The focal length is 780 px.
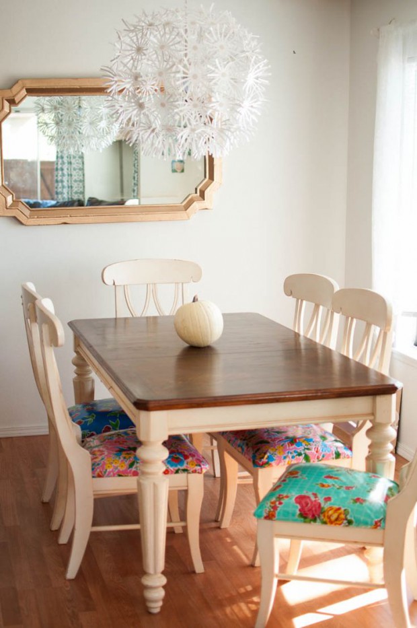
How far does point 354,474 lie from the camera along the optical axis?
230 cm

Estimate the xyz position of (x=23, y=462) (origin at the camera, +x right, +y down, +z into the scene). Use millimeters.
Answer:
(-913, 731, 3867)

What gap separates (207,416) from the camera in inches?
88.4

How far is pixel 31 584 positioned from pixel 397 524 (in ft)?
4.12

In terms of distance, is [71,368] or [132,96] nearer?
[132,96]

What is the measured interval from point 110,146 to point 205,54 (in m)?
1.69

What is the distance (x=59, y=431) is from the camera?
2553 mm

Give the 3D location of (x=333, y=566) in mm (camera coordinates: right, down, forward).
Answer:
(439, 882, 2736)

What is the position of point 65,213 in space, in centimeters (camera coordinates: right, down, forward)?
(-76, -53, 415)

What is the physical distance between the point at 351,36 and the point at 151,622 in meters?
3.42

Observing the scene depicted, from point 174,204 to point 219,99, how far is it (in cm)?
173

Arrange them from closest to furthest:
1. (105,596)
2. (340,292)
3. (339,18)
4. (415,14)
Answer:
1. (105,596)
2. (340,292)
3. (415,14)
4. (339,18)

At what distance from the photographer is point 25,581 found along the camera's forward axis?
8.63ft

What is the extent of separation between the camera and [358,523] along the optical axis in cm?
212

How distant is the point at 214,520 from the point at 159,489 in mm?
934

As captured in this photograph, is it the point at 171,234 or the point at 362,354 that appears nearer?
the point at 362,354

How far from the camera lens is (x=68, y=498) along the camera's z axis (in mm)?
2791

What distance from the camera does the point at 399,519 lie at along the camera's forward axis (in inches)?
82.0

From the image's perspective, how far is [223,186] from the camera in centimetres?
441

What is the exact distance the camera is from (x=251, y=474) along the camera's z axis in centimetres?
270

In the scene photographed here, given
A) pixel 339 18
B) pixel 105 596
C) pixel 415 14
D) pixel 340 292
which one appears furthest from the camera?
pixel 339 18

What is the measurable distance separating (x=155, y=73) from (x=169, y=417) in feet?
3.77

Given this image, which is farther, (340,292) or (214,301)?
(214,301)
